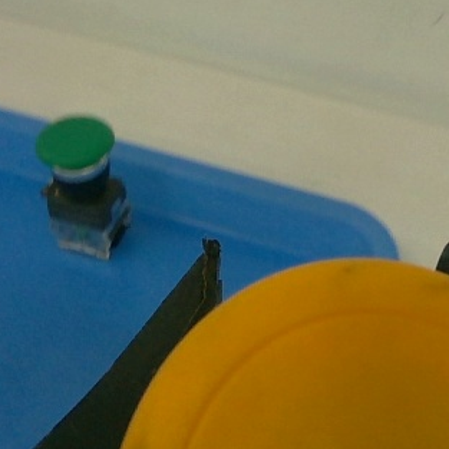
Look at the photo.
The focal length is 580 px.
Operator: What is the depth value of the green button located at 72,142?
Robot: In this image, the depth of the green button located at 72,142 is roughly 27.8 cm.
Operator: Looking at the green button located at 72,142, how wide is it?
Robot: The green button located at 72,142 is roughly 3.7 cm across.
